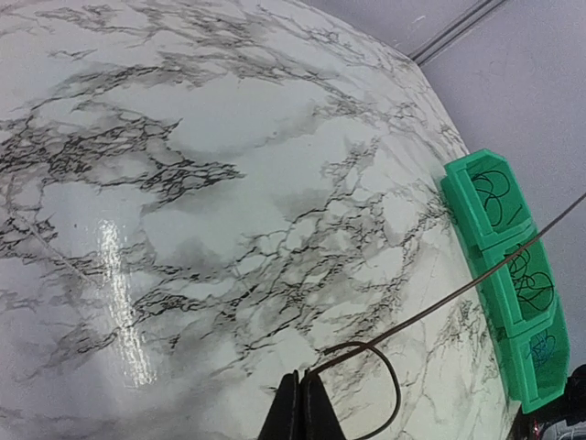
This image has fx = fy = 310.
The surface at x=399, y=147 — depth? about 36.0 centimetres
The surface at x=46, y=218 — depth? about 11.8 centimetres
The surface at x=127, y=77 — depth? about 17.4 centimetres
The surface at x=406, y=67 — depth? about 54.9 centimetres
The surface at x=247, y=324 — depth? about 16.4 centimetres
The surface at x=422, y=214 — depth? about 32.9 centimetres
